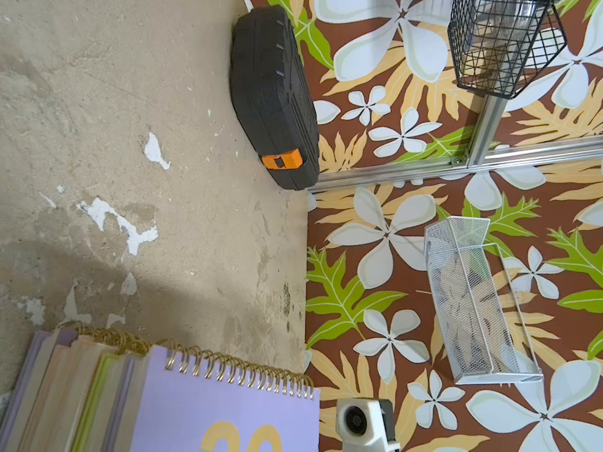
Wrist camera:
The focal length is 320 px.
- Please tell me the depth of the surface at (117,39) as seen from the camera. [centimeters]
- 20.8 cm
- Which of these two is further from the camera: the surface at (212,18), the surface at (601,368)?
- The surface at (601,368)
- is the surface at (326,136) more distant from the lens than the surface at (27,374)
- Yes
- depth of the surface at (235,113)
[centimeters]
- 40.1 cm
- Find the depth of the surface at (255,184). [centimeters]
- 45.2 cm
